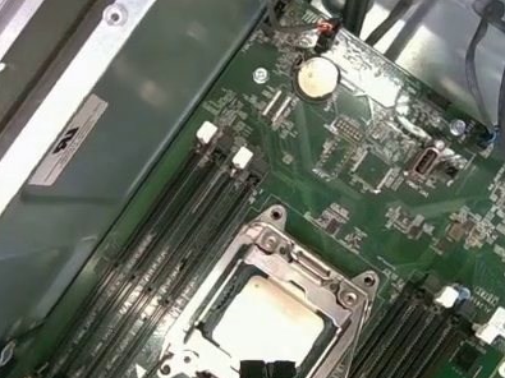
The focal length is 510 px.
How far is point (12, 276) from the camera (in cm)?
17.6
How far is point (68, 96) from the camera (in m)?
0.10
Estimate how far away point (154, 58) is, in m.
0.16
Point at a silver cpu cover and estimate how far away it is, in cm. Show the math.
Pixel: (270, 303)
Opposite edges: (205, 279), (331, 370)
Apparent size = √((331 − 205)² + (370 − 279)²) = 155 px
Actual size ≈ 7.6 cm
Depth = focal length × actual size / apparent size = 510 × 7.6 / 155 = 25.0 cm
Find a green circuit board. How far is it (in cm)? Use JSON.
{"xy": [480, 230], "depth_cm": 24.9}
